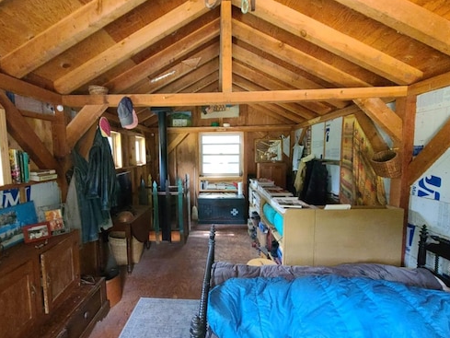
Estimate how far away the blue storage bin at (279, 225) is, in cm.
248.8
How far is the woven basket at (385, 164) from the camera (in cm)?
210.0
